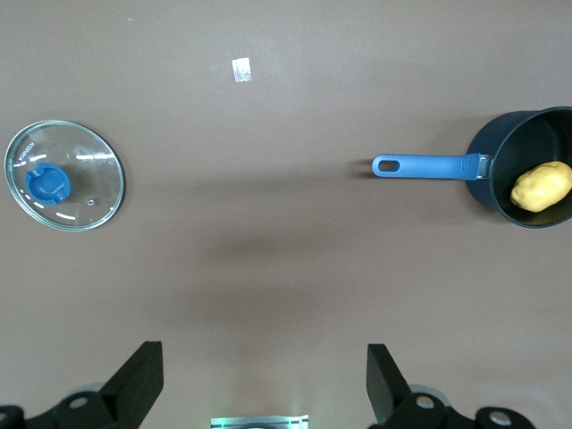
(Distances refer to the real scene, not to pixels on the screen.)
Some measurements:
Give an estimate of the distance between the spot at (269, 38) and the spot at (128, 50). 20.1 cm
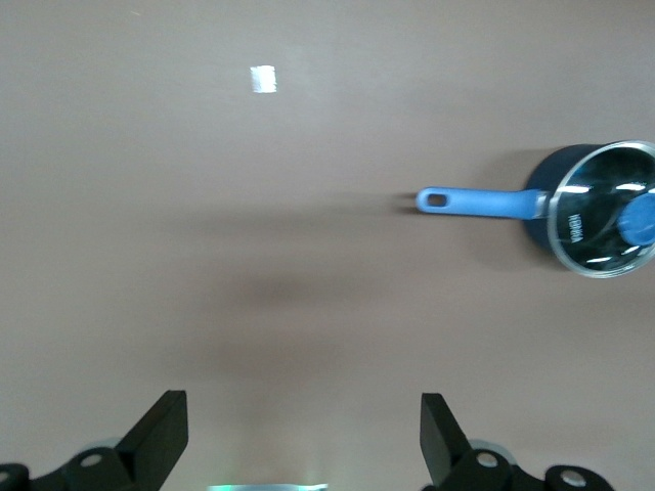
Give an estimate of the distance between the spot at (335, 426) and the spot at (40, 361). 46.3 cm
